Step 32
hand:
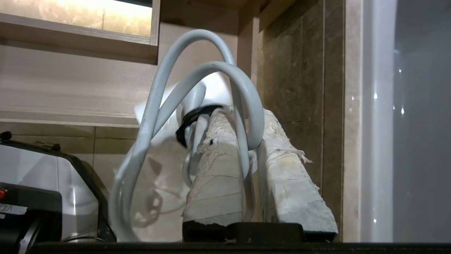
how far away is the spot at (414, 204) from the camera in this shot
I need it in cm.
That's 45.6 cm.
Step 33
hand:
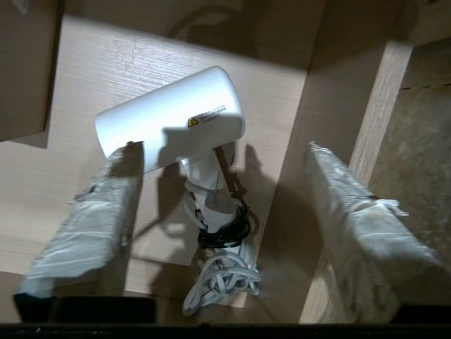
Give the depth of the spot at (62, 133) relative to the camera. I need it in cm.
About 26.8 cm.
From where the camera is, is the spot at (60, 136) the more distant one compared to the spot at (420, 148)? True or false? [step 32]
true
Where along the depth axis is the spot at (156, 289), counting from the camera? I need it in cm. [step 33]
It's roughly 31.6 cm from the lens.
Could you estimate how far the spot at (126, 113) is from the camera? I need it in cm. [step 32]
Estimated at 60.9 cm.
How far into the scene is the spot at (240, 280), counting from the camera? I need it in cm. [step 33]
It's 30.5 cm away.
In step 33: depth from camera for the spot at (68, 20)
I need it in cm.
About 25.2 cm from the camera.
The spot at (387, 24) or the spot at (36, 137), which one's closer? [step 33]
the spot at (387, 24)
